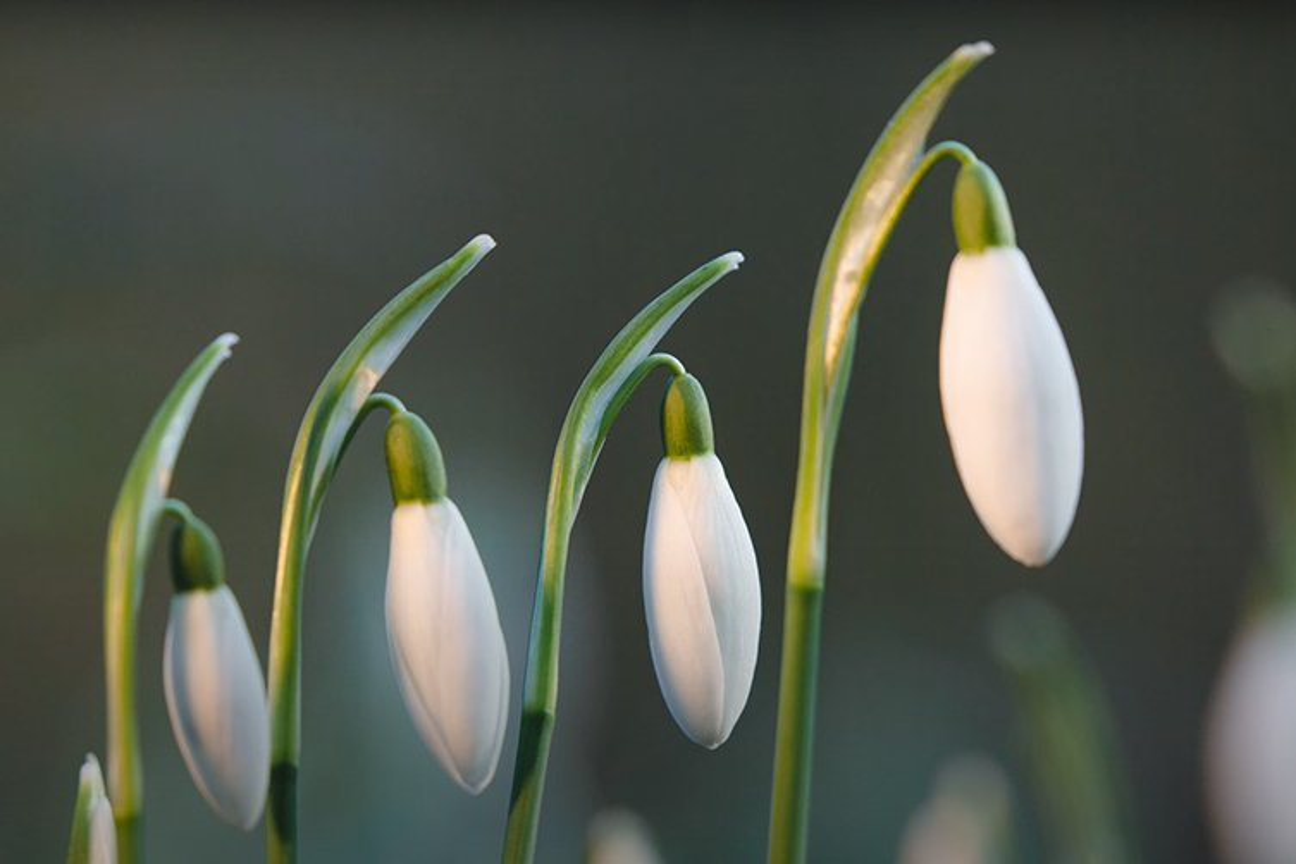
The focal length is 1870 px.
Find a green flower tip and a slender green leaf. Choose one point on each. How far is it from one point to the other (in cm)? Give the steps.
Green flower tip: pixel (413, 462), depth ≈ 11.9 cm
Slender green leaf: pixel (882, 197), depth ≈ 12.0 cm
Gap in the image plane ≈ 3.4 cm
Depth gap = 12.0 − 11.9 = 0.1 cm
Straight-line distance = √(gap in the image plane² + depth gap²) = √(3.4² + 0.1²) = 3.4 cm
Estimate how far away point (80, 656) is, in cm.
15.0
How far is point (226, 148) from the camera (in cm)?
15.6
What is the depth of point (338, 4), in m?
0.158
